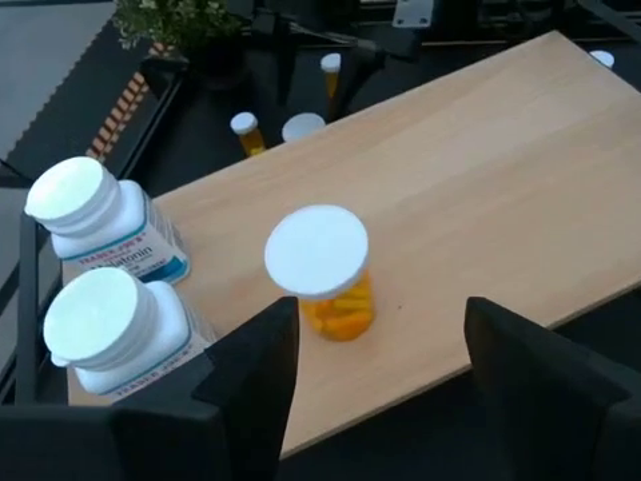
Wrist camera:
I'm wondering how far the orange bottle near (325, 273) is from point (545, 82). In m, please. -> 0.236 meters
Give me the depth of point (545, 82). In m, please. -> 0.299 meters
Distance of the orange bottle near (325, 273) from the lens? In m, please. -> 0.176 meters
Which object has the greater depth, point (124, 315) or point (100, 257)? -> point (100, 257)
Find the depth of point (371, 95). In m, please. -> 0.537 meters
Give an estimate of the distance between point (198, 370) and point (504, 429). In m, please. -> 0.060 meters
